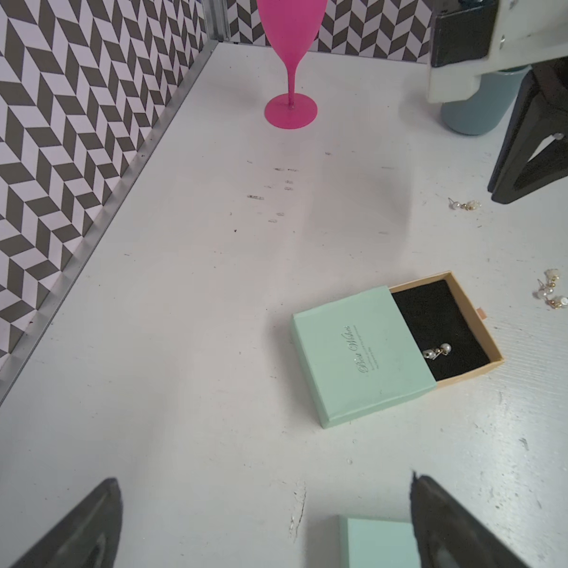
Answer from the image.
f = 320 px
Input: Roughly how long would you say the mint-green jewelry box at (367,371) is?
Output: Roughly 16.4 centimetres.
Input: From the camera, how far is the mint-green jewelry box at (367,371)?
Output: About 26.0 centimetres.
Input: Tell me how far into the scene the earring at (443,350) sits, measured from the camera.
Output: It's 27.5 centimetres away.
